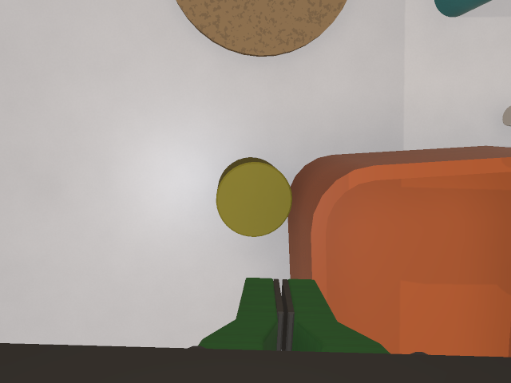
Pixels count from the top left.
Up or down, going by the wrist camera, to point the end effector at the cylinder at <253, 197>?
up
In the hand cam, gripper up or down to aim squarely at the point at <169, 155>?
up
If the hand keeps moving straight where it points, how far until the fingertips are level with the cylinder at <253, 197>? (Unit: cm)
8.1 cm
How far ahead of the fingertips, along the gripper's axis, is the bin at <410, 246>? (Unit: cm)
11.4 cm
Please find the distance between the point at <377, 195> and the gripper's fingertips. (Unit: cm)
13.2 cm
How should I move — left/right, up/down — so the gripper aims at the point at <252, 153>? (Unit: cm)
left 0.7 cm and up 2.9 cm
The point at <169, 155>: still ahead of the fingertips after they advance 17 cm in the direction they face? (yes/no)
no
